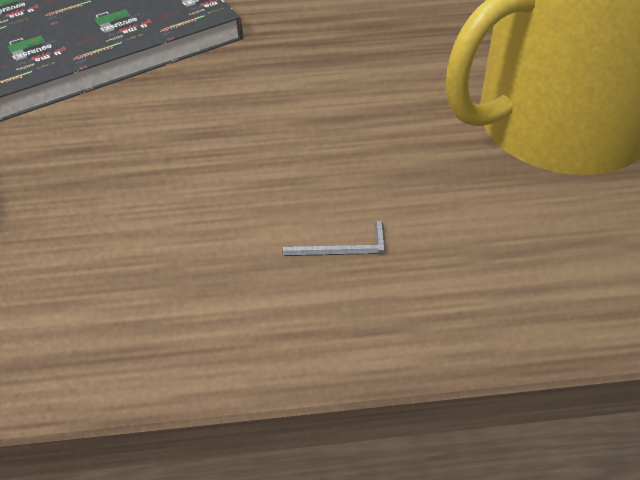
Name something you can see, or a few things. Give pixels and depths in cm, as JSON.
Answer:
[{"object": "hex key", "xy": [343, 249], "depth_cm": 33.6}]

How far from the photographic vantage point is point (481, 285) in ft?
1.070

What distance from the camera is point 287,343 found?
30.8 centimetres

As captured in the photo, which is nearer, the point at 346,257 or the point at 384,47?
the point at 346,257

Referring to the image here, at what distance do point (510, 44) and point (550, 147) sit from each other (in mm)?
52

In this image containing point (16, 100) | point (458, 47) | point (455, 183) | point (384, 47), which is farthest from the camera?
point (384, 47)

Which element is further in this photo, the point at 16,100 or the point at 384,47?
the point at 384,47

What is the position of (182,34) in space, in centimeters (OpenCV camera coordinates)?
(-7.6, -11.4, 42.9)

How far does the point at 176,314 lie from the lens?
31.9cm

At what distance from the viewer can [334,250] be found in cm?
33.6

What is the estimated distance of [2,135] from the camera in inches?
15.60

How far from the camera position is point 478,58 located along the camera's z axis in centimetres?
43.4

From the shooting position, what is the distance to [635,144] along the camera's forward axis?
1.189ft

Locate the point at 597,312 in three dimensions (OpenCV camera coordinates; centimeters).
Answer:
(11.4, 3.0, 31.6)

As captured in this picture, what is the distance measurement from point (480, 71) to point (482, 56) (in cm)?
1.4

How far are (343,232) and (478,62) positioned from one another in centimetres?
14.9

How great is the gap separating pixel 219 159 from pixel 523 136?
0.148 metres

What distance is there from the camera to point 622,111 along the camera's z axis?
342 millimetres
